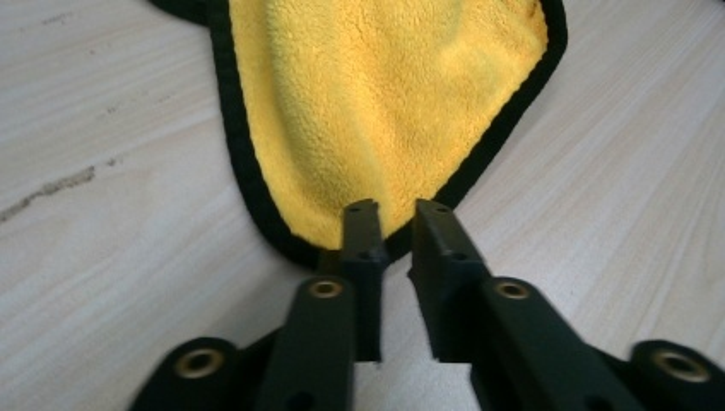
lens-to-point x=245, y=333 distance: 4.7 in.
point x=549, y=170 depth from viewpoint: 6.8 in.
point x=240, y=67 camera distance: 6.2 in.
